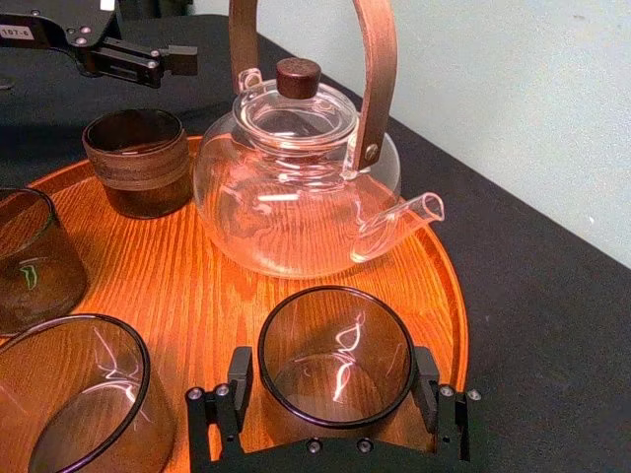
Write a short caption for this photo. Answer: Tea set on a wooden tray
What's the as-the-crow-flies distance from the tray at (x=198, y=297) to the point at (x=205, y=222) in cm? Reply in plain English. Answer: About 5.1 cm, straight-line.
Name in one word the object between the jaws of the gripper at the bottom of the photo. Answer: Cup
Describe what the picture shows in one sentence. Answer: A clear glass teapot with a wooden handle and several dark tinted glass cups sit on a round orange-brown wooden tray on a black surface, with a black gripper around one cup and another robot arm at the upper left.
